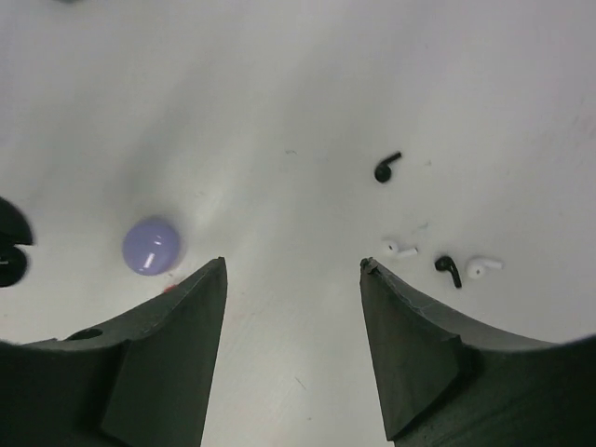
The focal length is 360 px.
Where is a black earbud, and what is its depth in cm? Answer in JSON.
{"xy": [443, 264], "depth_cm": 31.9}
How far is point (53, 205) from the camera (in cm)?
34.4
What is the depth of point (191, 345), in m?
0.097
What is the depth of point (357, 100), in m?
0.333
